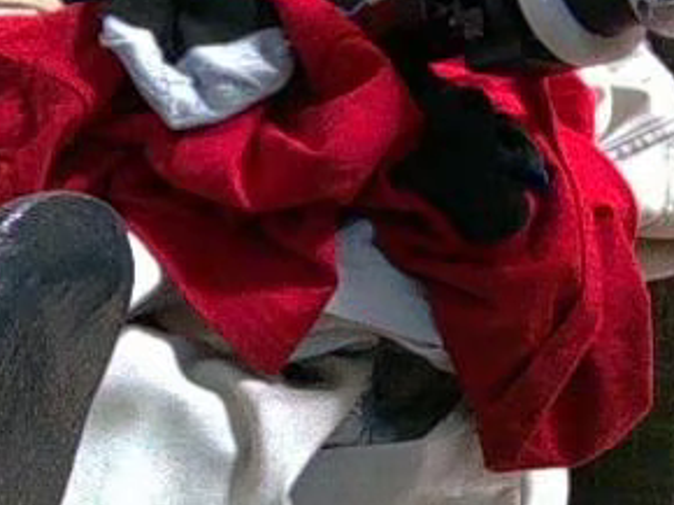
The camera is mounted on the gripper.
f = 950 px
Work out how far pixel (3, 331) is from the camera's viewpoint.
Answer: Along the camera's viewing axis, pixel (3, 331) is 7.0 cm out.
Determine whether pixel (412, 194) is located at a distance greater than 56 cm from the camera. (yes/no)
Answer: No.
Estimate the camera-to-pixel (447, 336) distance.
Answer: The camera is separated from pixel (447, 336) by 33.2 cm.
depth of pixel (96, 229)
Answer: From the lens, pixel (96, 229) is about 9.2 cm away.
